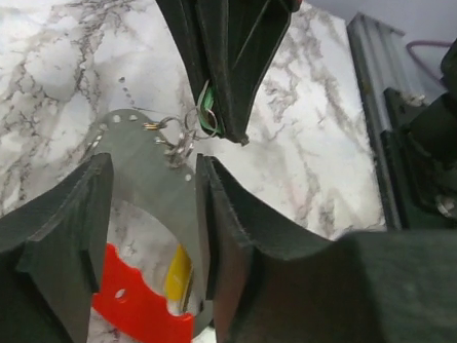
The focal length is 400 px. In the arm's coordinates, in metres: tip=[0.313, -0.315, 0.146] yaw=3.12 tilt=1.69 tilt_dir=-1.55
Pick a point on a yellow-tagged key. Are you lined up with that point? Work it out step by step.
Yellow-tagged key: at (176, 284)
Where the gripper would land if lowered straight down: (153, 165)
Gap right in the picture ≈ 0.048 m
Gap up in the picture ≈ 0.012 m (as if seen from straight overhead; perspective puts the point's pixel below the landing spot)
Picture right, in the arm's axes = (cos(yaw), sin(yaw)) = (cos(3.12), sin(3.12)) = (-1.000, 0.022)
Picture up, in the arm's axes = (-sin(yaw), cos(yaw)) = (-0.022, -1.000)
Move = gap right × picture right + gap up × picture up = 0.048 × (-1.000, 0.022) + 0.012 × (-0.022, -1.000) = (-0.048, -0.011) m
New position = tip + move = (0.313, -0.315) + (-0.048, -0.011) = (0.265, -0.326) m
Length of the move = √((-0.048)² + (-0.011)²) = 0.049 m
Lined up (within 0.02 m)? 0.049 ≥ 0.02, so no
